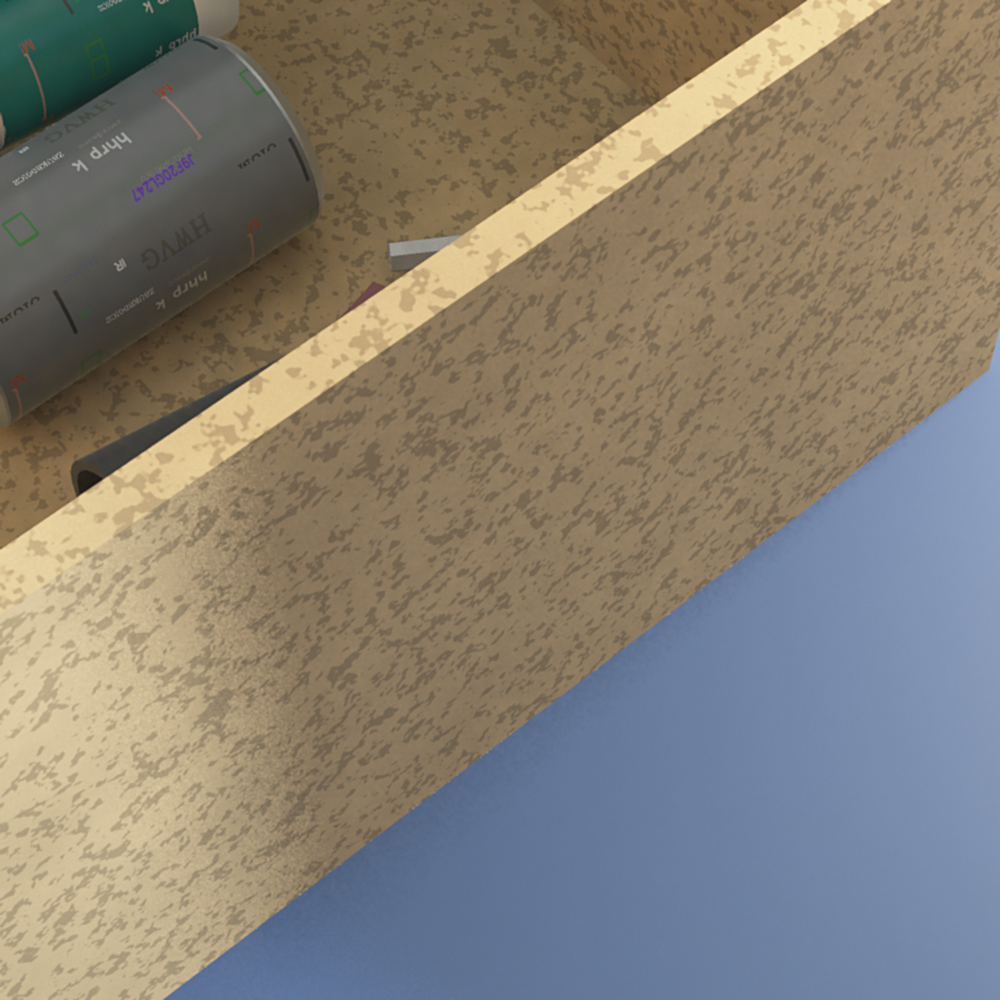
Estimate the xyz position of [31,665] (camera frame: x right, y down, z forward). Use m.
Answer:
(-0.095, 0.034, 0.553)

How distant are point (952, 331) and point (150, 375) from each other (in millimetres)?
238

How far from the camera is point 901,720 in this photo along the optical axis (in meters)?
0.76

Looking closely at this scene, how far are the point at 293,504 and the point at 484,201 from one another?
0.29 metres

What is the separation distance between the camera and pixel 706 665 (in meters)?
0.77

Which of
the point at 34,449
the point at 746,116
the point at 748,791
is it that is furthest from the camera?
the point at 34,449

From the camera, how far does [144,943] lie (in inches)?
27.08

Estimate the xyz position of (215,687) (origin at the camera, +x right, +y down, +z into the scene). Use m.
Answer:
(-0.064, 0.042, 0.616)

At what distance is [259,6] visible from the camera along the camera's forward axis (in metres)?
0.89

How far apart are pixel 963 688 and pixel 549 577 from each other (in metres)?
0.14

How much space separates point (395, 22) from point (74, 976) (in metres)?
0.36

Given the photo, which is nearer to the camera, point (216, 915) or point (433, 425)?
point (433, 425)

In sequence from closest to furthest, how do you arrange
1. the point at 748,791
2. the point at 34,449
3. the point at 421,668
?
the point at 421,668 → the point at 748,791 → the point at 34,449

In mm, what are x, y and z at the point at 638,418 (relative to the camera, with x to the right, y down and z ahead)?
(34, -20, 671)

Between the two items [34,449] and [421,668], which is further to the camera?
[34,449]

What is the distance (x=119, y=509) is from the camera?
543 millimetres

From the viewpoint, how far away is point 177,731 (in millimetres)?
618

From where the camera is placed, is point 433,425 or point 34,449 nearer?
point 433,425

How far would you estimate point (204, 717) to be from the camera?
622mm

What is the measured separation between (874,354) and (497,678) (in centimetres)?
13.7

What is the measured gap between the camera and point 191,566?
56.9 cm

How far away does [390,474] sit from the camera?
60.2 centimetres

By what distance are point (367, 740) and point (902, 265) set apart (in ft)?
0.61
